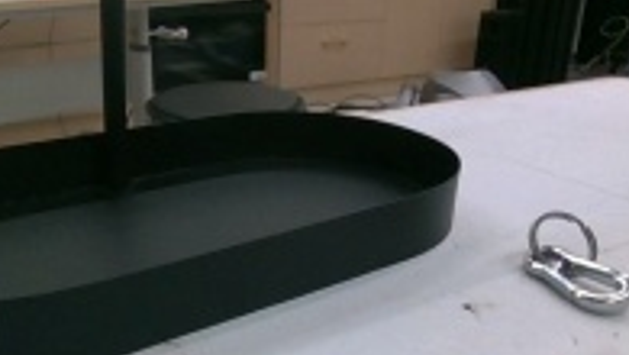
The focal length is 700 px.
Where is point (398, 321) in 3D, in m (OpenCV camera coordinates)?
(0.031, 0.053, 0.259)

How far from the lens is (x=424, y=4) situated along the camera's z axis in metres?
3.358

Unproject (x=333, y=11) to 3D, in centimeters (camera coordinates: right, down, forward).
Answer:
(7.5, -71.3, 309.2)

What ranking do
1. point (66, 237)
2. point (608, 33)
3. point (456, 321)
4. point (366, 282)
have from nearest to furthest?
point (456, 321) < point (366, 282) < point (66, 237) < point (608, 33)

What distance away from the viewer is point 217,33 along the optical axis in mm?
2917

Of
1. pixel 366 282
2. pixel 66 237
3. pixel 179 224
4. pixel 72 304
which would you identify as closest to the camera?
pixel 72 304

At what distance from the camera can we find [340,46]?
3.169 m

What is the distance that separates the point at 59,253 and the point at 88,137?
8.2 cm

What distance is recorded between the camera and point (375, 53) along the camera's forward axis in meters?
3.294

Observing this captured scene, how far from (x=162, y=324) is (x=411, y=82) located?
3321mm

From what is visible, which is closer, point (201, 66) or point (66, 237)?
point (66, 237)

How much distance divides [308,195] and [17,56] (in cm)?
188.6

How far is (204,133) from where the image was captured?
15.94 inches

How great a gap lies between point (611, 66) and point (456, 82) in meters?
1.455

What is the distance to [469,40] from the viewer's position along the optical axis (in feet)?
11.826

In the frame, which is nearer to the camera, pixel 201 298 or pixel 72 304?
pixel 72 304

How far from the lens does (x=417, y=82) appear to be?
137.51 inches

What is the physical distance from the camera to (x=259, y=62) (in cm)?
306.0

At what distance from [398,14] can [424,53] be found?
26.6cm

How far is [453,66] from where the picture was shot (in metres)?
3.603

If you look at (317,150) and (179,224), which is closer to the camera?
(179,224)

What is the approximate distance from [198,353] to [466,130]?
0.334m

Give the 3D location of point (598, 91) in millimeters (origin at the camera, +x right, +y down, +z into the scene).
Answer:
(253, -76, 658)
